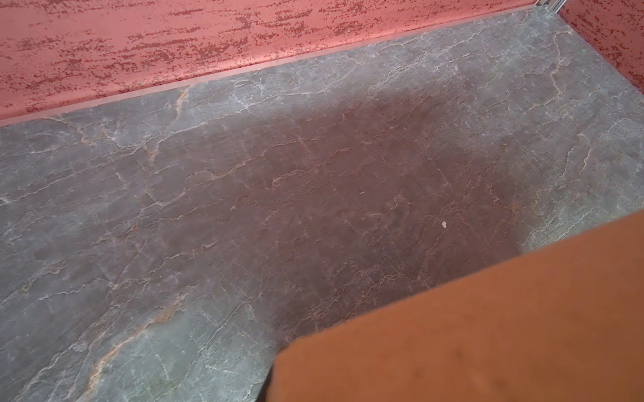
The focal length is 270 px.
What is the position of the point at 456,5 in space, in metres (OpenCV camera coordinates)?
(0.234, -0.318, 0.484)

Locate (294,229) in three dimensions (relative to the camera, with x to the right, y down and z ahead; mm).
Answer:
(-29, 28, 290)

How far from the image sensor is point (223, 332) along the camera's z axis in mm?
242

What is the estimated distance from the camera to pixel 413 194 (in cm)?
32.6

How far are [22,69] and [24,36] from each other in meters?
0.040

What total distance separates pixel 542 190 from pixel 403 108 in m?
0.200

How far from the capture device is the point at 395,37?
44.1cm

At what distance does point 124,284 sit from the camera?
249 millimetres

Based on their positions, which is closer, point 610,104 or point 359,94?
point 359,94

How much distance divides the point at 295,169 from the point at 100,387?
9.84 inches

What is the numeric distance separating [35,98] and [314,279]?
38.3 centimetres

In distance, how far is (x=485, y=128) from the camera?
0.384m

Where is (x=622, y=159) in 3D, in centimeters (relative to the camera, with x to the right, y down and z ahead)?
(42.0, -5.4, 39.0)

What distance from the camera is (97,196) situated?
27.9 centimetres

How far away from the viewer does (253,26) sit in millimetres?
362

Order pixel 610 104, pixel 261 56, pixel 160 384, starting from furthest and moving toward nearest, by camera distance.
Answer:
1. pixel 610 104
2. pixel 261 56
3. pixel 160 384

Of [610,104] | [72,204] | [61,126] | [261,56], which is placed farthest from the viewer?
[610,104]

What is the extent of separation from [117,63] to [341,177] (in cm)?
29.7

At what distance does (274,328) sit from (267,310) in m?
0.017

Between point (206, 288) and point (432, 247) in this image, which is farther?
point (432, 247)

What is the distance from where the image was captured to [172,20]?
1.036 feet

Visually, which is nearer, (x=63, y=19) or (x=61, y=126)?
(x=63, y=19)

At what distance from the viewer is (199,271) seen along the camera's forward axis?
0.857 feet
